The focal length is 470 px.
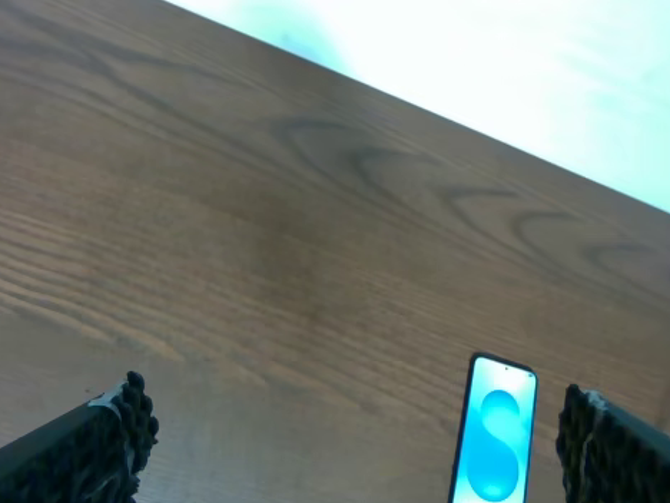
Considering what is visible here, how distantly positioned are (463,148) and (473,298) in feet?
0.606

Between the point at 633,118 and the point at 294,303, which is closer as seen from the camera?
the point at 294,303

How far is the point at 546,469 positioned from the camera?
451 millimetres

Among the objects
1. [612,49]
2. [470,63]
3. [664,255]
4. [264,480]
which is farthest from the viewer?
[664,255]

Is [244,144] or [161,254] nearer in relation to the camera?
[161,254]

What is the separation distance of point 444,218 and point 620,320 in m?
0.248

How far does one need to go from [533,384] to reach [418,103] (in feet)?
1.124

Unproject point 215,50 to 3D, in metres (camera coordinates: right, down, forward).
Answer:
(-0.129, -0.217, 0.509)

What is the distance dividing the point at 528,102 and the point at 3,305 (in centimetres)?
53.9

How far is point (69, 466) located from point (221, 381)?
0.341 metres

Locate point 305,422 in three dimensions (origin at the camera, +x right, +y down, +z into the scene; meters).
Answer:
(-0.025, 0.151, 0.412)

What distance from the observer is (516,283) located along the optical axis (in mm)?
512

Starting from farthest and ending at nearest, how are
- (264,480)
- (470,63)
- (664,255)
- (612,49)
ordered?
1. (664,255)
2. (470,63)
3. (612,49)
4. (264,480)

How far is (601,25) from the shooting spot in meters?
0.400

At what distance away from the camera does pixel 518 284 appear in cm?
51.2

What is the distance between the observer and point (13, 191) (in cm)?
41.4

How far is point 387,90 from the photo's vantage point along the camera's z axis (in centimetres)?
54.8

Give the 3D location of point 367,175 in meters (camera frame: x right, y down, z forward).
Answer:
(0.036, -0.083, 0.508)

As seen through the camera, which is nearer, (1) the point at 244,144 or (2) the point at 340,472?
(2) the point at 340,472

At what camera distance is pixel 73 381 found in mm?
379

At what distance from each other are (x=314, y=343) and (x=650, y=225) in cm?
48.2

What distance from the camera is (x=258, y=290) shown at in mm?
439

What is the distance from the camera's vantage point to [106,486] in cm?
9.0
